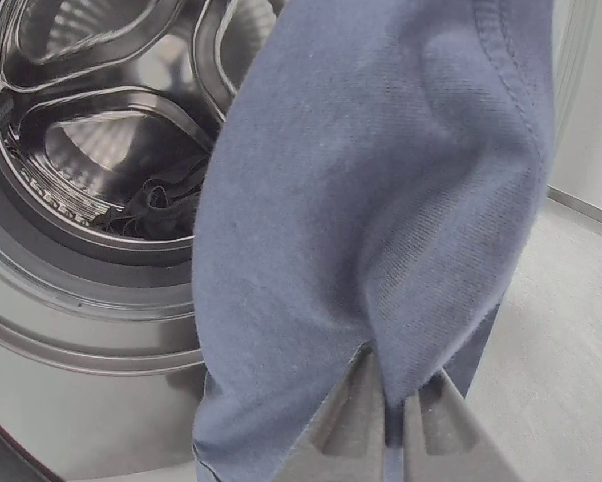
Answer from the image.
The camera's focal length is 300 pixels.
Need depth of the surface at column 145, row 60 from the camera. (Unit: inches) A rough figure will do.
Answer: approximately 14 in
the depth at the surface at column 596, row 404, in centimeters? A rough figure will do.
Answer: approximately 41 cm
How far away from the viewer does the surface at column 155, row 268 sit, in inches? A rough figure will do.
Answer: approximately 10 in
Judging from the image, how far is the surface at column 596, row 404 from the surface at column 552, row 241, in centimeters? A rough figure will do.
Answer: approximately 98 cm
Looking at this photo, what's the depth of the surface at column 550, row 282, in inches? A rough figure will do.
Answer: approximately 32 in
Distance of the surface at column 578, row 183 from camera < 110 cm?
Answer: no
